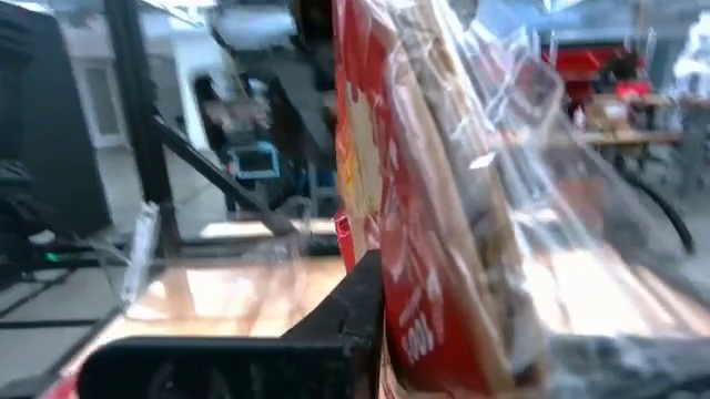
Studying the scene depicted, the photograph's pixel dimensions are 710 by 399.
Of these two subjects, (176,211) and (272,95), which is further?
(176,211)

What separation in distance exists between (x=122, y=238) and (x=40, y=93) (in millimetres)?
2681

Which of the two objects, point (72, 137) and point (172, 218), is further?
point (72, 137)

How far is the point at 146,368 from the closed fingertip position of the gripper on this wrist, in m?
0.080

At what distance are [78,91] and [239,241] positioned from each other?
287.7 cm

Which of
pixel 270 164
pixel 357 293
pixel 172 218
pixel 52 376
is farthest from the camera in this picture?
pixel 270 164

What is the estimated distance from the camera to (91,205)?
2799 mm

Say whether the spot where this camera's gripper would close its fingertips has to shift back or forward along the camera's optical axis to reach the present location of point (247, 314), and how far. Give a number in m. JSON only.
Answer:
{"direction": "forward", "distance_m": 0.336}

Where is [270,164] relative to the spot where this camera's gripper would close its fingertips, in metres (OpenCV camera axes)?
(-0.599, -0.268, 2.341)

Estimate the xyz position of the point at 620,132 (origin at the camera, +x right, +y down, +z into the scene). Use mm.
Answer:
(2121, -552, 2849)

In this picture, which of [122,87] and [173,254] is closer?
[122,87]

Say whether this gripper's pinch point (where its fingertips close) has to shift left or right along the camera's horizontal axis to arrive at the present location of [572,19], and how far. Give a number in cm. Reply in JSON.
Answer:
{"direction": "right", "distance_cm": 247.5}

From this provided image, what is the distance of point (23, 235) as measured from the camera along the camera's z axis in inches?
22.97

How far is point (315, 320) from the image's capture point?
0.063 meters

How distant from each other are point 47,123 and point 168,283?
2731 millimetres

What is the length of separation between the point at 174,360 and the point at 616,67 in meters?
4.393

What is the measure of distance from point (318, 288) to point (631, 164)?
392.9cm

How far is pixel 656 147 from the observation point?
3257 mm

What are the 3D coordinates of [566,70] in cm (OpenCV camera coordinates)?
(213.4, -133.0, 361.3)

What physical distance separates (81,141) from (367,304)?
339.0cm

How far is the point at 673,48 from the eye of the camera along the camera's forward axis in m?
3.750

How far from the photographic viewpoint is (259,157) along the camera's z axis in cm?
244.7

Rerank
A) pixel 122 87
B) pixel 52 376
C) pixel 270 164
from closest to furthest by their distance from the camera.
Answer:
pixel 52 376 → pixel 122 87 → pixel 270 164

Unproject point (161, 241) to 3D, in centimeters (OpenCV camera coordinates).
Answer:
(-30.3, 6.2, 55.4)

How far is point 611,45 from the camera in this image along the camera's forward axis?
3.578m

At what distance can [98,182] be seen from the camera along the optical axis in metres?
2.856

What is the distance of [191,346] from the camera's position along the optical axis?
35mm
